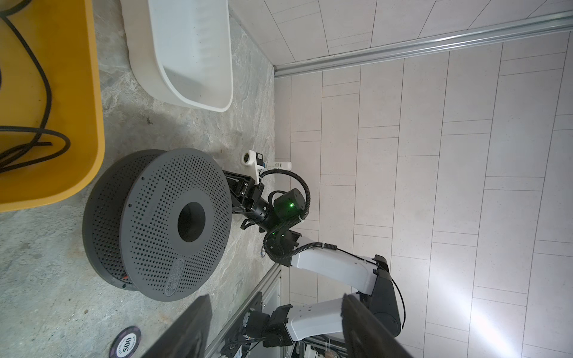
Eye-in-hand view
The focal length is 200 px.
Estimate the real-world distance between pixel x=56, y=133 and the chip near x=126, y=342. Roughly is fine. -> 27 cm.
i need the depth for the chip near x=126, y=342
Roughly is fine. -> 27 cm.
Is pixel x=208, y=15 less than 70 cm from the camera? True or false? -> True.
